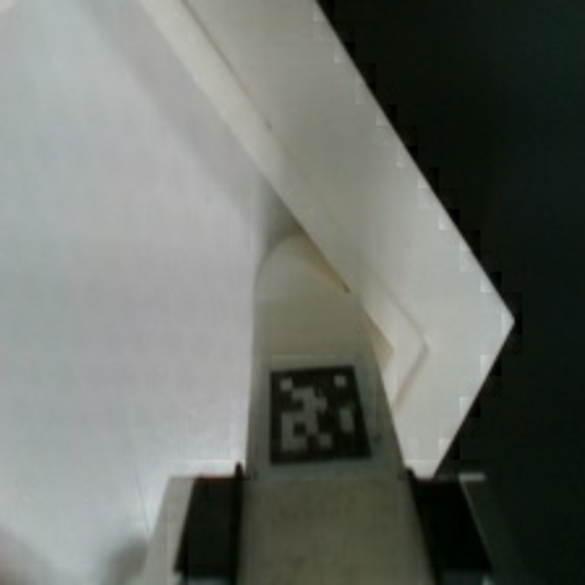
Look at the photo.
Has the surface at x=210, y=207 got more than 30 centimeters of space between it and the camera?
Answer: no
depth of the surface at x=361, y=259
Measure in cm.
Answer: 12 centimeters
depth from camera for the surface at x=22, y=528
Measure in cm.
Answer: 16 centimeters
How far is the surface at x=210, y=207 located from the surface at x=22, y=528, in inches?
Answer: 4 inches
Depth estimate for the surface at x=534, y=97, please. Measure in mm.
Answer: 147 millimeters
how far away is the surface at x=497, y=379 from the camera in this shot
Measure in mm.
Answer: 171 millimeters
